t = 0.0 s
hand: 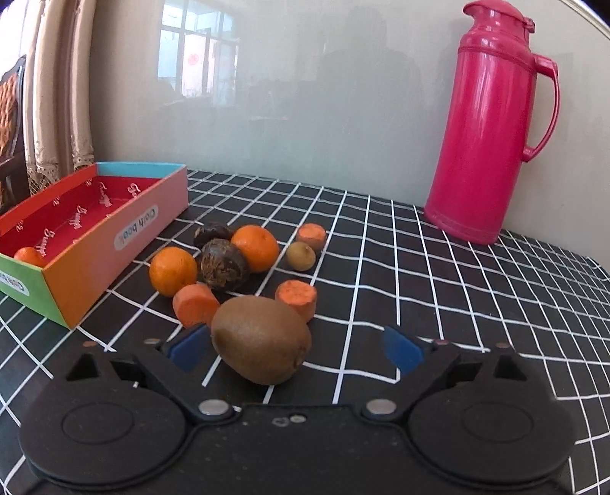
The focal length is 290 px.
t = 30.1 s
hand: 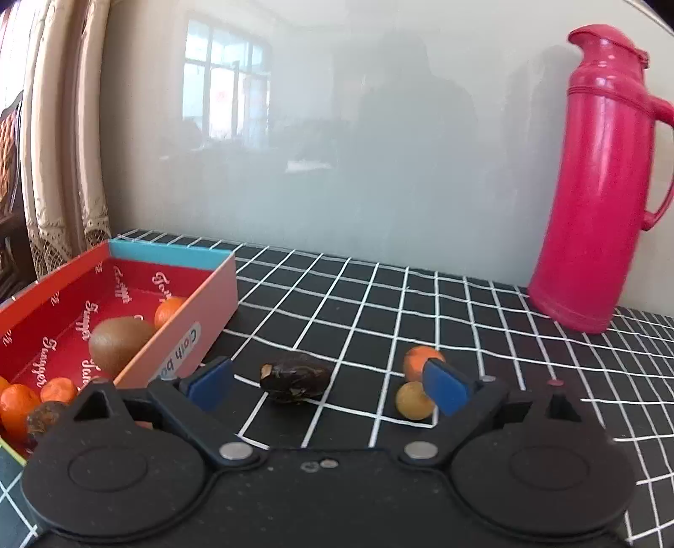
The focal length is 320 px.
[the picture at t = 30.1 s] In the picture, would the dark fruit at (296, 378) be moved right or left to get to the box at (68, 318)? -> left
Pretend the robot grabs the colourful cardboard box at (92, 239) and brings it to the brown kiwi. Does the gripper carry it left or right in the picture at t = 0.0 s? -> right
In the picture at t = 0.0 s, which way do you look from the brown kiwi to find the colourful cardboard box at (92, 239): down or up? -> up
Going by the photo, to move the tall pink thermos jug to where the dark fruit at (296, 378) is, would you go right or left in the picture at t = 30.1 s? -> left
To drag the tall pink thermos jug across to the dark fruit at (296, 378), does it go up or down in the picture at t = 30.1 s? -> down
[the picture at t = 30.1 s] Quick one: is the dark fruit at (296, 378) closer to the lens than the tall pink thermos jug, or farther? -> closer
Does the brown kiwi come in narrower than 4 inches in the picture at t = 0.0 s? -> yep
